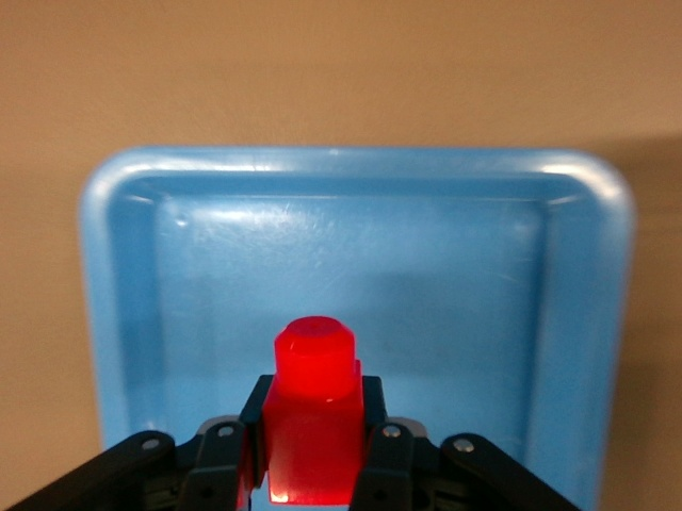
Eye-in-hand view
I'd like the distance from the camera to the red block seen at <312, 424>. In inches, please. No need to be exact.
5 inches
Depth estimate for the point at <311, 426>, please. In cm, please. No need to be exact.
13 centimeters
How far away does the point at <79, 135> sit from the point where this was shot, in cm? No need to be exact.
22 centimeters
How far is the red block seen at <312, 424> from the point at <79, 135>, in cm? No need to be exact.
20 centimeters
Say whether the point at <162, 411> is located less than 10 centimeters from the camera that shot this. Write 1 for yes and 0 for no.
0
